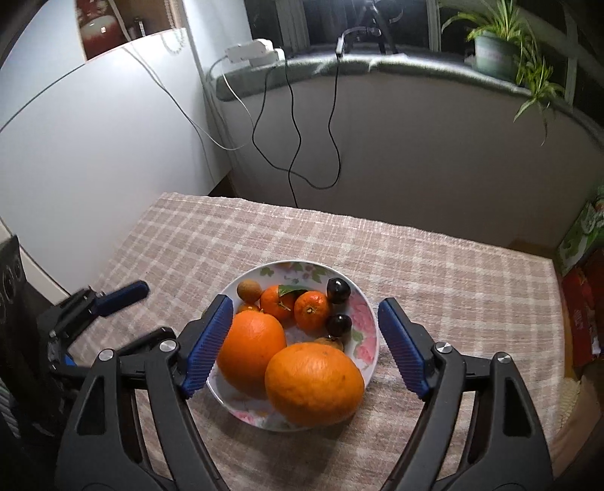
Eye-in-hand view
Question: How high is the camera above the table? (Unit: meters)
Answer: 0.242

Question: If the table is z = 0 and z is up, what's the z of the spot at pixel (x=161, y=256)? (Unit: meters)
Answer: 0.000

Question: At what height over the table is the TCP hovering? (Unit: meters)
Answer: 0.122

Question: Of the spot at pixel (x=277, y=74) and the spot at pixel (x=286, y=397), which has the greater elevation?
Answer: spot at pixel (x=277, y=74)

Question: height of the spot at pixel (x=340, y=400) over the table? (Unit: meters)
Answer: 0.083

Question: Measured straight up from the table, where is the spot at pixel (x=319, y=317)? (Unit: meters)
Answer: 0.034

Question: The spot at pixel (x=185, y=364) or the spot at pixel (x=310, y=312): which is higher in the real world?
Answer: spot at pixel (x=185, y=364)

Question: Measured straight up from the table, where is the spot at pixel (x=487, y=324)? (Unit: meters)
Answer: 0.000

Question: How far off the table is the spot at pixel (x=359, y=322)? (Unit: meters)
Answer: 0.025

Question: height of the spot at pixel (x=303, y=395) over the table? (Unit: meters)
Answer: 0.092

